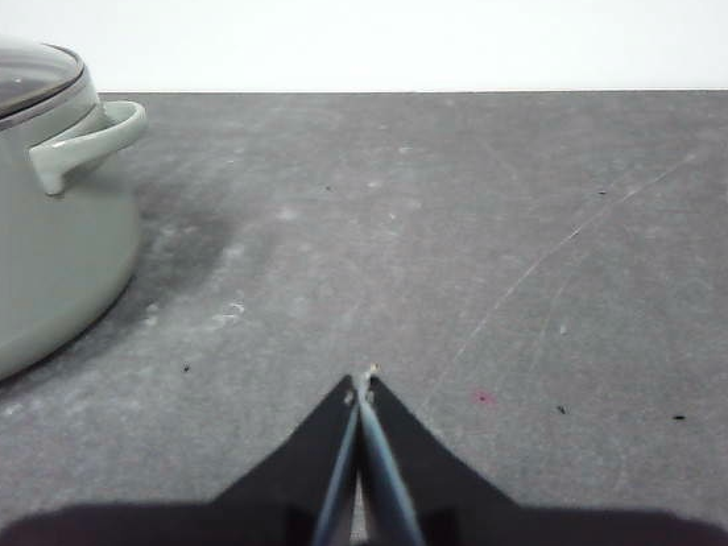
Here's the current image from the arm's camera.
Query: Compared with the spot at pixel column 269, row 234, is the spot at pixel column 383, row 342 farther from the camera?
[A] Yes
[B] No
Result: [B]
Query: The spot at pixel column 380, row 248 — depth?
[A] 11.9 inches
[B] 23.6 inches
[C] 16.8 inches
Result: [C]
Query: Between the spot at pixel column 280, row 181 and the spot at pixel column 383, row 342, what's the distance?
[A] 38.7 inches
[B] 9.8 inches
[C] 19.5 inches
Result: [B]
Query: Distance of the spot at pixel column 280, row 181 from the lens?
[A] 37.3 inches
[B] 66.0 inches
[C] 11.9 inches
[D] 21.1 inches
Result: [D]
